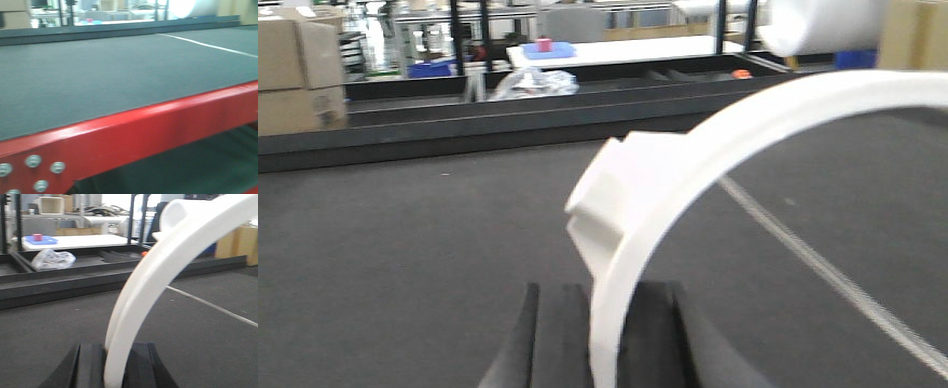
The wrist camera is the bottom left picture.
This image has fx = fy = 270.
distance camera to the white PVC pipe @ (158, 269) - 93 mm.
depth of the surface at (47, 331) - 831 mm.
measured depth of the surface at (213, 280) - 1479 mm.
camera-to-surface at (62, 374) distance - 94 mm.
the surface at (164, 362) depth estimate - 742 mm.
